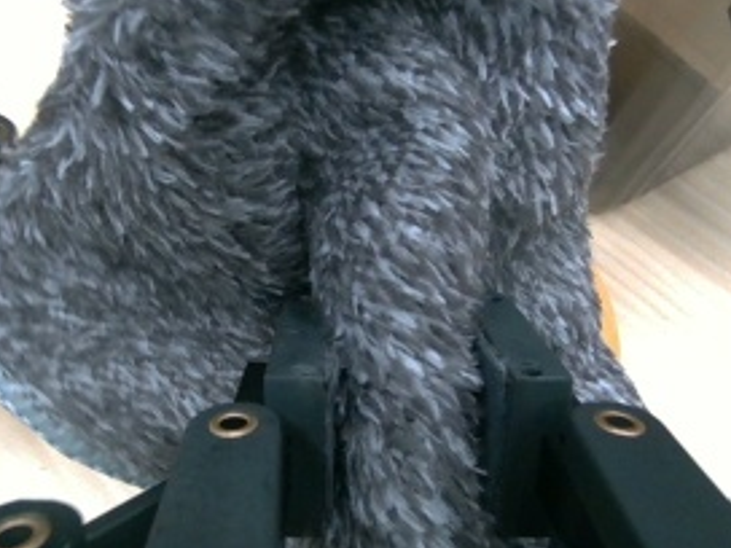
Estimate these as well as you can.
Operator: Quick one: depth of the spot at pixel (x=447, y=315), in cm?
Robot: 8.2 centimeters.
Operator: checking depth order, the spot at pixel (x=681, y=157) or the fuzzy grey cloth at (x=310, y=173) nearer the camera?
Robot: The fuzzy grey cloth at (x=310, y=173).
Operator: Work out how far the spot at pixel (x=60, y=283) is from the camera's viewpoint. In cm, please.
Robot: 9.6 centimeters.
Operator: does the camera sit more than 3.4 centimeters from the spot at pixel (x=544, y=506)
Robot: Yes.
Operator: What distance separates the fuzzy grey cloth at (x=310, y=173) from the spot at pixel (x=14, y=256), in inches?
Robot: 1.9 inches.
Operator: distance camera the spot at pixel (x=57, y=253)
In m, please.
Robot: 0.098 meters.
